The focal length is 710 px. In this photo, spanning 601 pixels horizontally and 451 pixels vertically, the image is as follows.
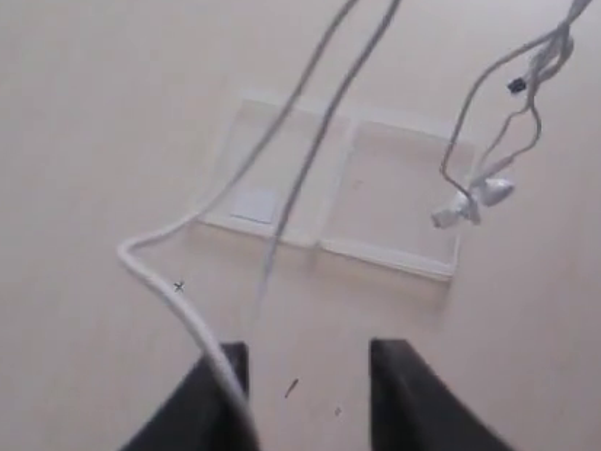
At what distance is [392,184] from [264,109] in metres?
0.119

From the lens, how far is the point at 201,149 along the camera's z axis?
1.777ft

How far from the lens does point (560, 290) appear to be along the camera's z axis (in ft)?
1.492

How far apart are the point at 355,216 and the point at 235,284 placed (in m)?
0.096

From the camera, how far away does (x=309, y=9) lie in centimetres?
58.5

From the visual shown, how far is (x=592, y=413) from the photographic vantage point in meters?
0.422

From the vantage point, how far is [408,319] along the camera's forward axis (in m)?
0.462

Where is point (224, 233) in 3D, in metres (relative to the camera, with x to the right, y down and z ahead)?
(-0.054, 0.006, 0.508)

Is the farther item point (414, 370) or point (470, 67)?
point (470, 67)

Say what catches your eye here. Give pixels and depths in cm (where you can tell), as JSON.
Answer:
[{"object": "small white sticker", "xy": [256, 202], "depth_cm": 51.5}, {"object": "cable", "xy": [216, 352]}]

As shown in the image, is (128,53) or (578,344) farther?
(128,53)

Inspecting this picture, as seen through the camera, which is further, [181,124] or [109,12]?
[109,12]

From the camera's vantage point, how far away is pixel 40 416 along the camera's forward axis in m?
0.472

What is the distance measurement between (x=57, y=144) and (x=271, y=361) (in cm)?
25.1

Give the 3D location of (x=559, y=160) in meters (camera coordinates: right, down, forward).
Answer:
(0.178, -0.045, 0.493)

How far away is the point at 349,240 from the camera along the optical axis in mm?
491

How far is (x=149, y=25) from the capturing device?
60.4 cm

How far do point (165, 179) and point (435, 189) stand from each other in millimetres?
199
